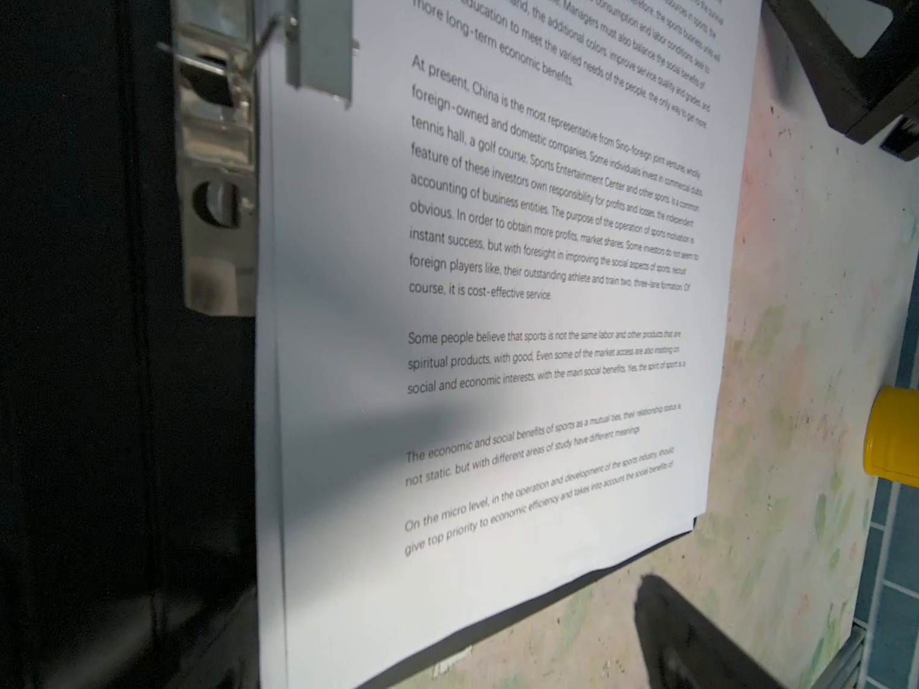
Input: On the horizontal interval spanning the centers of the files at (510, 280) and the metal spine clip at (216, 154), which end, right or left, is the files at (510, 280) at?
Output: right
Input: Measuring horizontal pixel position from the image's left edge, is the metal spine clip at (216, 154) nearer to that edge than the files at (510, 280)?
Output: yes
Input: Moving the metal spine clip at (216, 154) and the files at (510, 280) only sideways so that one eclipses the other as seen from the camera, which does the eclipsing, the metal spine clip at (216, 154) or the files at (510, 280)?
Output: the metal spine clip
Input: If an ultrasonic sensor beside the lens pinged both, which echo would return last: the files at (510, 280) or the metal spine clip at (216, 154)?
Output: the files
